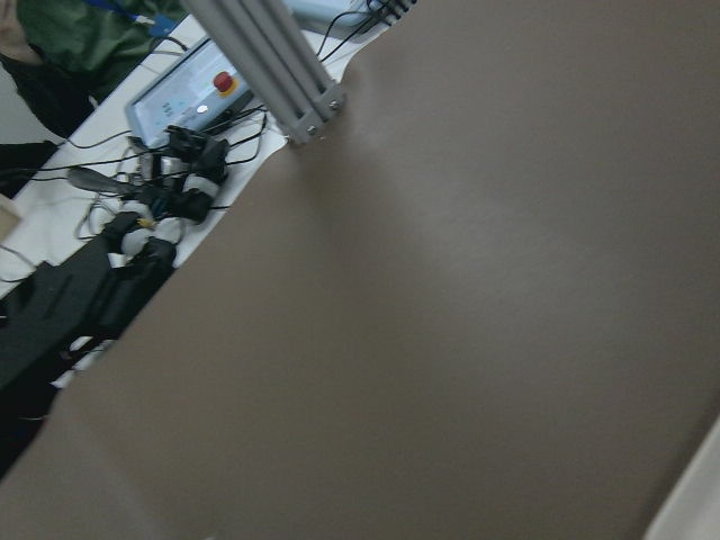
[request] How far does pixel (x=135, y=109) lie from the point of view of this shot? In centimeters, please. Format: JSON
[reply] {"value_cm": 89.4}
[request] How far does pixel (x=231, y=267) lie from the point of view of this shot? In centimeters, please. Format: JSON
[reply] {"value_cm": 46.0}
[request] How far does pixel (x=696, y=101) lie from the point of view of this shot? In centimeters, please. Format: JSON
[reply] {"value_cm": 36.4}
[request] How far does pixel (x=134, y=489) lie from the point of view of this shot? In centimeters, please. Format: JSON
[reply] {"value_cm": 37.4}
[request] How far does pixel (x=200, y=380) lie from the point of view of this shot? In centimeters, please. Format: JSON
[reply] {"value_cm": 40.3}
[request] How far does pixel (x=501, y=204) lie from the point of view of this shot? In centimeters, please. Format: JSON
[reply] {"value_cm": 38.2}
